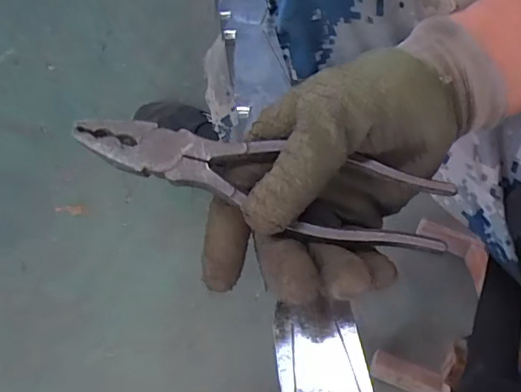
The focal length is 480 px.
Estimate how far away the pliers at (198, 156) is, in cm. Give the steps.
Opposite edges: (74, 125), (455, 194)
True size across the view ≈ 19.6 cm
Apparent size = sqrt((455 - 74)^2 + (194 - 125)^2) = 387 px
Depth = focal length * true size / apparent size = 480 * 19.6 / 387 = 24.3 cm
